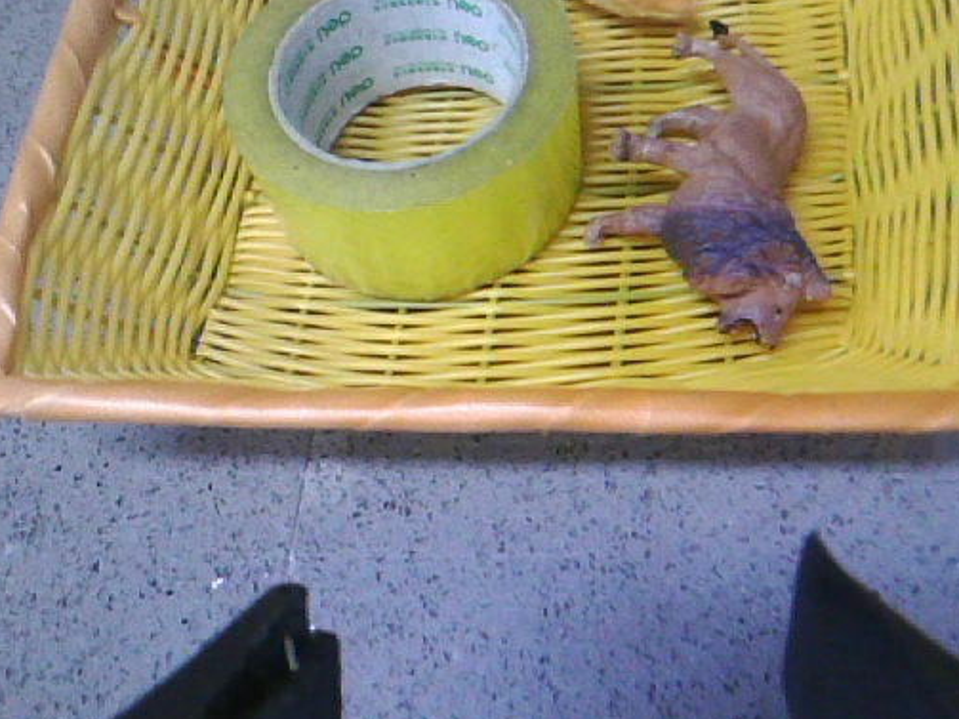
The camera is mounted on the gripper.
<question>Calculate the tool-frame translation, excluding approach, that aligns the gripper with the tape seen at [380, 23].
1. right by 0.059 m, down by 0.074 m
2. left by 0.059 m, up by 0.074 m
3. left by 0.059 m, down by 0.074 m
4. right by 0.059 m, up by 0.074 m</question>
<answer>2.</answer>
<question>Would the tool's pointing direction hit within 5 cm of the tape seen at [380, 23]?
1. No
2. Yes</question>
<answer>1.</answer>
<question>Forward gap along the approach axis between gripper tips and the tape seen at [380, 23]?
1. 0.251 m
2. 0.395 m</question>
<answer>1.</answer>
